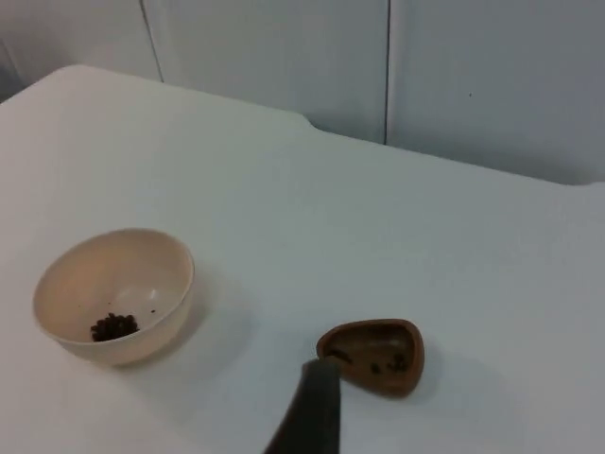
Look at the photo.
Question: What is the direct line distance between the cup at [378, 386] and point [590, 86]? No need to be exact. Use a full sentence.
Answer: The actual distance between the cup at [378, 386] and point [590, 86] is close to 408 mm.

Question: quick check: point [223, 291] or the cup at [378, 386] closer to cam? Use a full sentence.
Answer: Measured from the camera, the closer of point [223, 291] and the cup at [378, 386] is the cup at [378, 386].

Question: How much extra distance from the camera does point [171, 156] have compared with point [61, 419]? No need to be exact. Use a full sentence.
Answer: How much farther point [171, 156] is than point [61, 419] from the camera: 295 mm.

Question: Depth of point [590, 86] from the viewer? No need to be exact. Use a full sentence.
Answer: Looking through the camera, point [590, 86] is about 630 mm away.

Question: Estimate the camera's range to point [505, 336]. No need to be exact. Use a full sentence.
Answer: By my estimate, point [505, 336] is 538 mm from the camera.

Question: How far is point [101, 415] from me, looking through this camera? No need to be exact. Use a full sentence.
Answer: Point [101, 415] appears at a camera distance of 508 mm.

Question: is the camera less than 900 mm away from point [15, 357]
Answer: Yes.

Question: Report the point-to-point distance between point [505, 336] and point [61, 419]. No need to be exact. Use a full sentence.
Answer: Taking depth into account, point [505, 336] and point [61, 419] are 405 mm apart.

